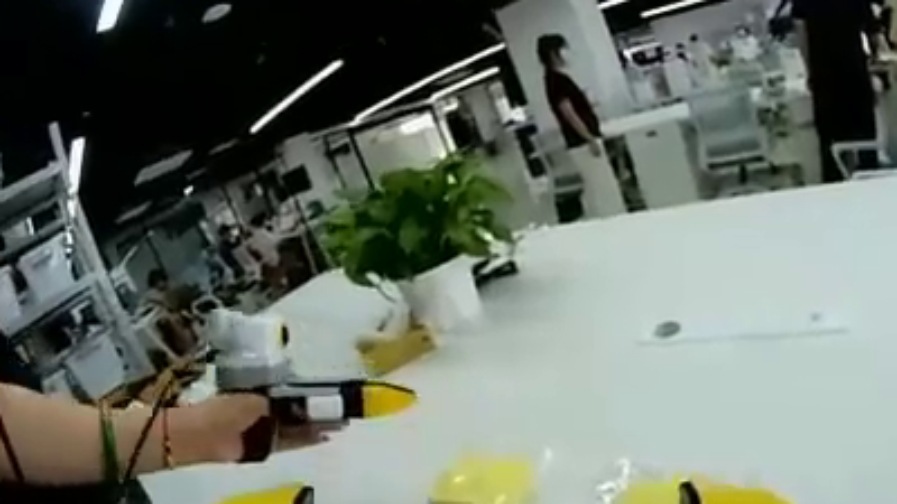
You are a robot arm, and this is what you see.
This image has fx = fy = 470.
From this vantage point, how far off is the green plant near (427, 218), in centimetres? Approximately 84.2 centimetres
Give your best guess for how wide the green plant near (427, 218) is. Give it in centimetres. Approximately 18.6 centimetres
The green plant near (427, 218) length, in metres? Approximately 0.370 metres
